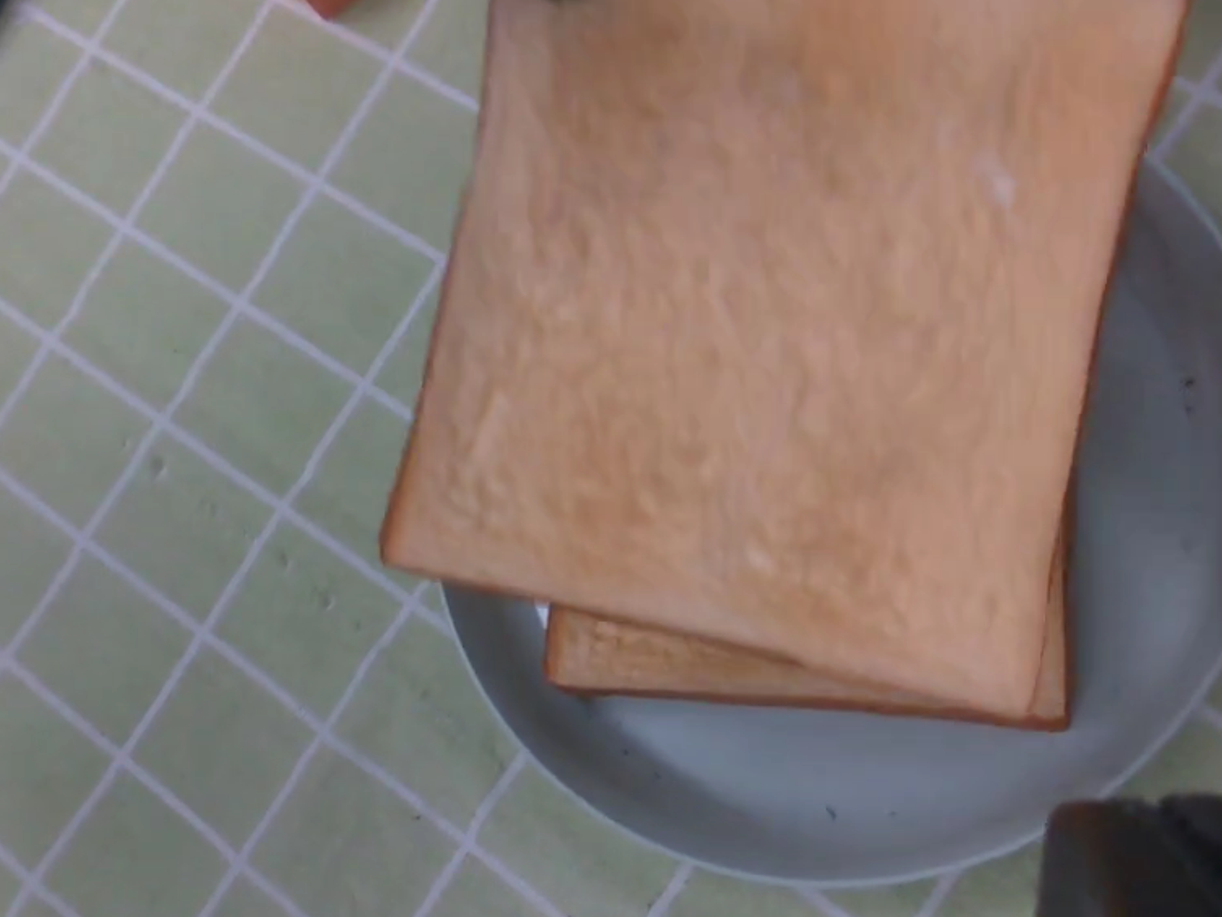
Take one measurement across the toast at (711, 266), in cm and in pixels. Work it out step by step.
Actual size ≈ 11.3 cm
Endpoints: (463, 211), (1092, 350)
Size in the image = √((1092 − 463)² + (350 − 211)²) = 644 px
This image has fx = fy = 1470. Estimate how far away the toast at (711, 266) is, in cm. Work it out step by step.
Depth = focal length × actual size ÷ size in the image = 1470 × 11.3 ÷ 644 = 25.8 cm
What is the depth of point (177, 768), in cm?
38.6
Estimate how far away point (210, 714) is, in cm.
38.6
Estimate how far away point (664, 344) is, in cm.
26.2
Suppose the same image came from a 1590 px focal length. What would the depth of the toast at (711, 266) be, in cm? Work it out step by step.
Depth = focal length × actual size ÷ size in the image = 1590 × 11.3 ÷ 644 = 27.9 cm
